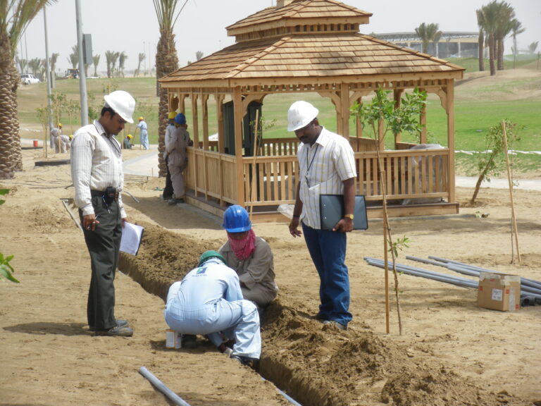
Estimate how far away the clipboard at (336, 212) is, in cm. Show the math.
Edge pixels: (319, 212), (367, 212)
Physical size ≈ 34.4 cm
Size in pixels = 367 − 319 = 48 px
Focal length ≈ 1530 px
Distance from the camera = focal length × physical size ÷ size in pixels = 1530 × 34.4 ÷ 48 = 1096.5 cm
